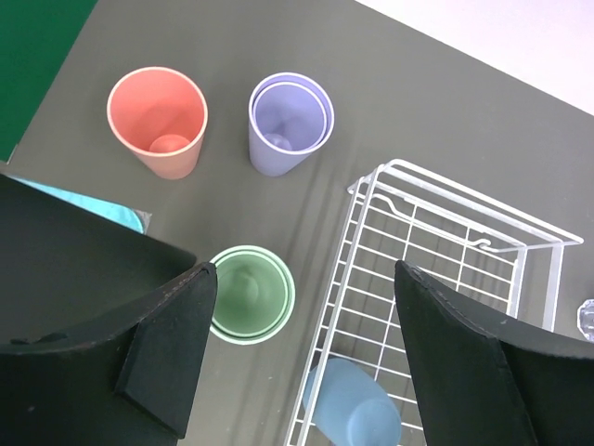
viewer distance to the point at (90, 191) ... 42 centimeters
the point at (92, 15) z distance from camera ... 46 centimeters
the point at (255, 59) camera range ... 50 centimeters
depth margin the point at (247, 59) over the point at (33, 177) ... 9 centimeters
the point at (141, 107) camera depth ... 37 centimeters
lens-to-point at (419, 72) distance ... 56 centimeters
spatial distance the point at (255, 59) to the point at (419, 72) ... 26 centimeters
